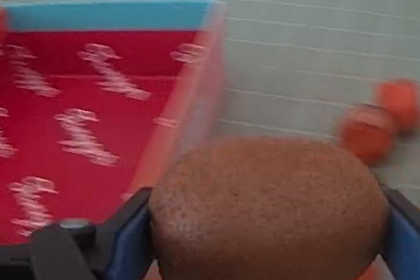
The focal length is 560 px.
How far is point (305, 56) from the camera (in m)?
0.40
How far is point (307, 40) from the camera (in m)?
0.42
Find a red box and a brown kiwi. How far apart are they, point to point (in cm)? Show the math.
Red box: pixel (74, 99), depth ≈ 36.5 cm
Brown kiwi: pixel (269, 212), depth ≈ 10.4 cm
Gap across the image ≈ 13.4 cm
Depth gap = 36.5 - 10.4 = 26.1 cm
Straight-line distance = √(gap across the image² + depth gap²) = √(13.4² + 26.1²) = 29.3 cm
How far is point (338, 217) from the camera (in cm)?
10.6
